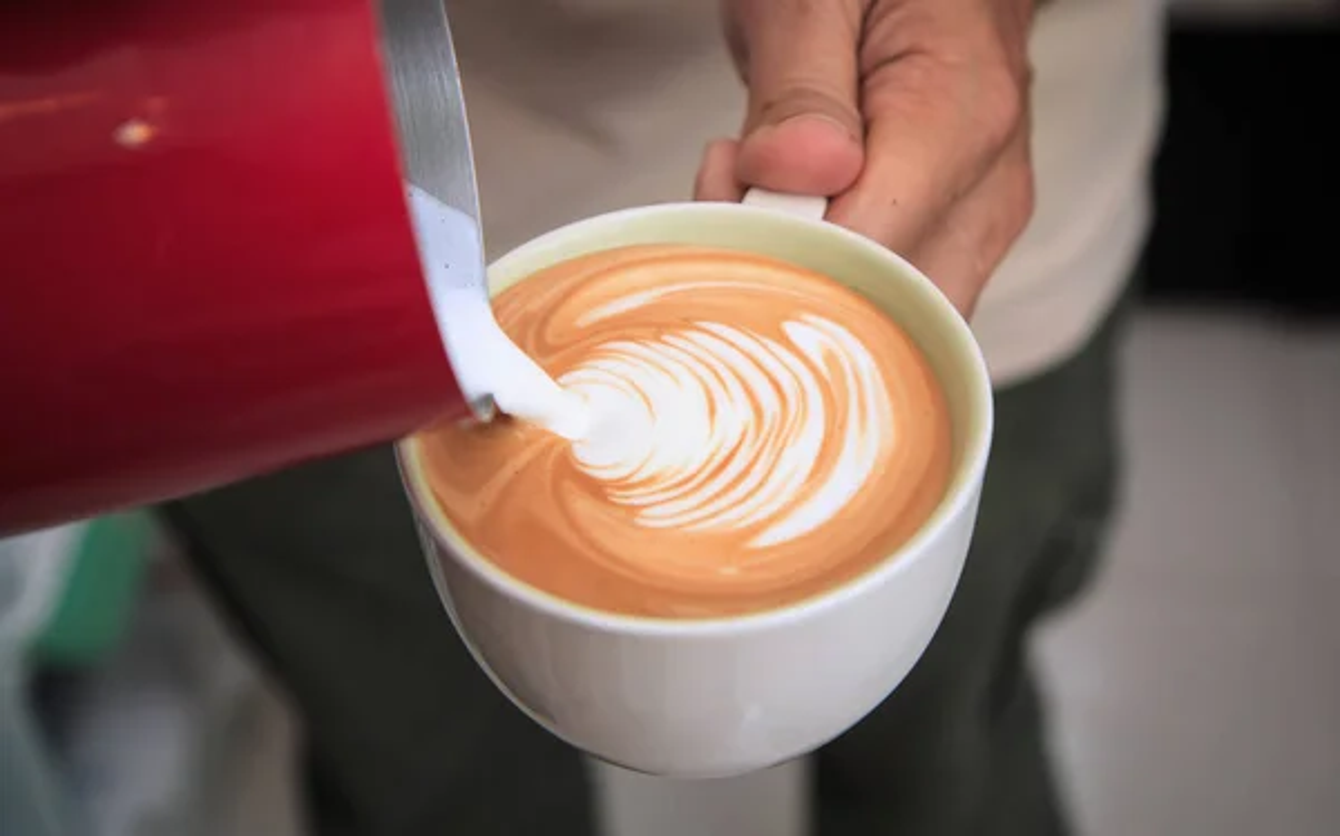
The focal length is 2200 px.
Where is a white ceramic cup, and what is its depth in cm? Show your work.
Location: (753, 653)
Endpoints: (615, 761), (892, 255)
Size in the image = sqrt((892 - 615)**2 + (761 - 255)**2) = 577 px
Real size ~ 9.7 cm
Distance = focal length * real size / size in the image = 2200 * 9.7 / 577 = 37.0 cm
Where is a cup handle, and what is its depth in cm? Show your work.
Location: (787, 204)
Endpoints: (744, 195), (827, 211)
Size in the image = sqrt((827 - 744)**2 + (211 - 195)**2) = 85 px
Real size ~ 1.6 cm
Distance = focal length * real size / size in the image = 2200 * 1.6 / 85 = 41.4 cm
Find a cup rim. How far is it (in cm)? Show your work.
Location: (758, 618)
Endpoints: (427, 559), (990, 394)
Size in the image = sqrt((990 - 427)**2 + (559 - 394)**2) = 587 px
Real size ~ 9.8 cm
Distance = focal length * real size / size in the image = 2200 * 9.8 / 587 = 36.7 cm
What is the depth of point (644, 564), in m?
0.38
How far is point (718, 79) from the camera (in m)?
0.53
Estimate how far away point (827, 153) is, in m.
0.42
